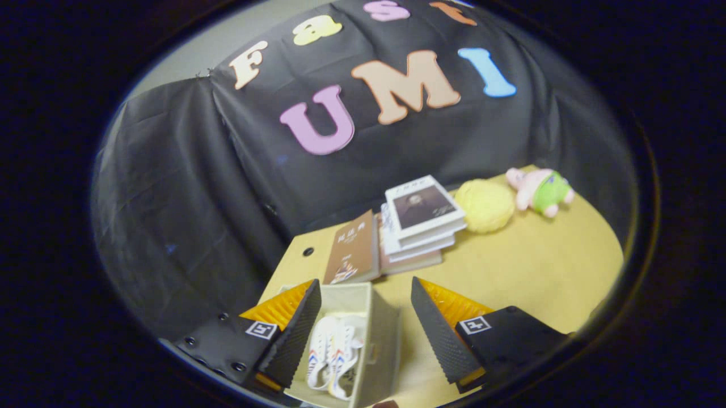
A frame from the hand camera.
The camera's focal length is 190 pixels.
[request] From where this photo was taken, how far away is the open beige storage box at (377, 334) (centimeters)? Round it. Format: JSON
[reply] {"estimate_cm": 19}
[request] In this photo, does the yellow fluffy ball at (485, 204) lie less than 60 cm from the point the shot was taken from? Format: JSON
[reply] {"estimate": true}
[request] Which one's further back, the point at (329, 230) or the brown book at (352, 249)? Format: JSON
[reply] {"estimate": "point at (329, 230)"}
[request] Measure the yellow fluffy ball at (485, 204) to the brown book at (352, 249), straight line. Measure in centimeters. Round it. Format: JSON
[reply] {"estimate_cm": 37}
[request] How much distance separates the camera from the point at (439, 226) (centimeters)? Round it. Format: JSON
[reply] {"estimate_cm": 38}
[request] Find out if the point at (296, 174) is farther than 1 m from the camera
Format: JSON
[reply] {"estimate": false}
